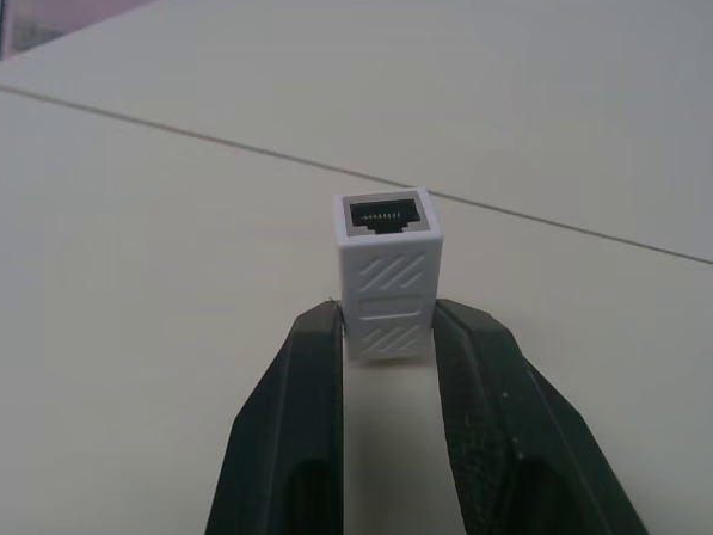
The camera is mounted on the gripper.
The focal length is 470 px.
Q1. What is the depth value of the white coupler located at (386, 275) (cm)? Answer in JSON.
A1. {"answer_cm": 9.2}

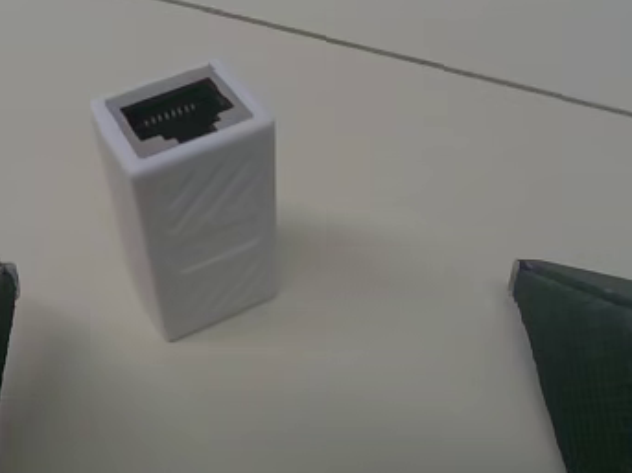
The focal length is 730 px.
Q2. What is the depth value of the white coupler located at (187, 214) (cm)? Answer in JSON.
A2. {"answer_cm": 8.9}

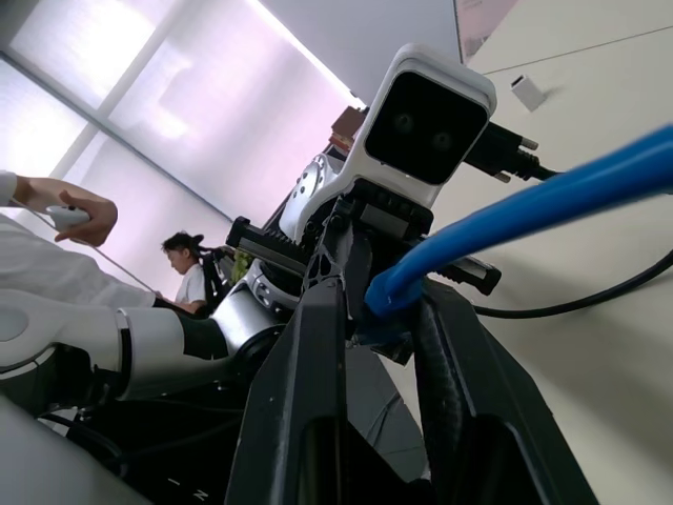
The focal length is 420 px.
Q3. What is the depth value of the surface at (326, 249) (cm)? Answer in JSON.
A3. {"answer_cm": 15.5}

